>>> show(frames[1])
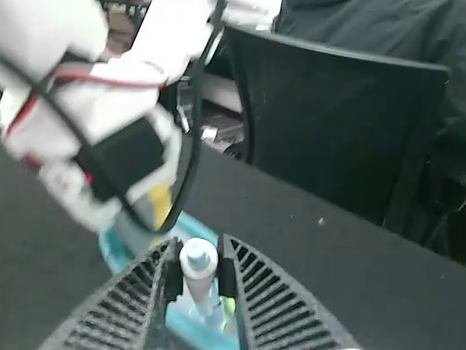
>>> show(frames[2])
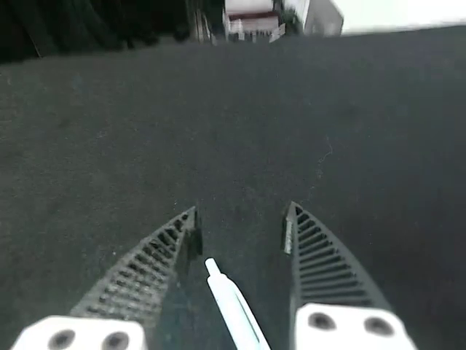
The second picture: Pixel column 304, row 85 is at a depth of 29.6 centimetres.
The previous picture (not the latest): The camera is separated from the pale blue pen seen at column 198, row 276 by 12.6 centimetres.
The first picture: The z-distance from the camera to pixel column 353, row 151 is 71.6 centimetres.
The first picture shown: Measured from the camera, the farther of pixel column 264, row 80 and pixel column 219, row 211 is pixel column 264, row 80.
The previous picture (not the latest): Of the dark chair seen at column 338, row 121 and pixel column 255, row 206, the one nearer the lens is pixel column 255, row 206.
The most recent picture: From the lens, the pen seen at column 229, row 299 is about 18.5 centimetres away.
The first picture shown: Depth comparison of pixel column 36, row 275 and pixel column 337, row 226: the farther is pixel column 337, row 226.
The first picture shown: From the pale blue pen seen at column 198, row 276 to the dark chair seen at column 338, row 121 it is 62.1 centimetres.
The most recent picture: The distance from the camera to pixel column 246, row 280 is 19.2 centimetres.
